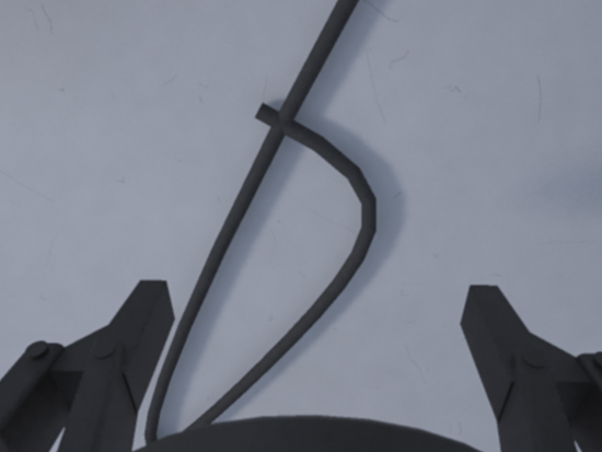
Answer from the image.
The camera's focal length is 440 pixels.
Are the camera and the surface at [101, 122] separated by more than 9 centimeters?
Yes

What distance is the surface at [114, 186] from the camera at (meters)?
Roughly 0.177 meters

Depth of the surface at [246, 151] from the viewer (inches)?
Roughly 6.6 inches

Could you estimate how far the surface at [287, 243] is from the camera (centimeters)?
Roughly 18.3 centimeters

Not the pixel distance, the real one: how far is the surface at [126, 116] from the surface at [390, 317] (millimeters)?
Roughly 138 millimeters

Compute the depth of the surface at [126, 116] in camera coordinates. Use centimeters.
Roughly 16.4 centimeters

